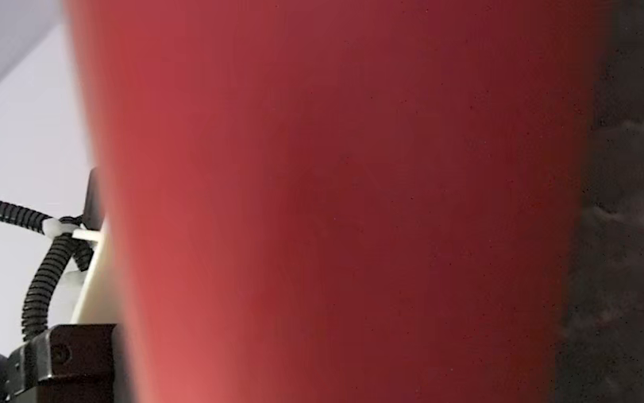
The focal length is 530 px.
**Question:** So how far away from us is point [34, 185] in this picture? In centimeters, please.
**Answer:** 68.0 cm

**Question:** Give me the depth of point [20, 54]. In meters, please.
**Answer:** 0.679 m

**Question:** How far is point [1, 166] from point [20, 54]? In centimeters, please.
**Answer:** 12.1 cm

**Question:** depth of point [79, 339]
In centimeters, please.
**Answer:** 22.8 cm

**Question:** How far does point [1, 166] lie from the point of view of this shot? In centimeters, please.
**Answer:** 67.0 cm

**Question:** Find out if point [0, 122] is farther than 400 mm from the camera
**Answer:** yes

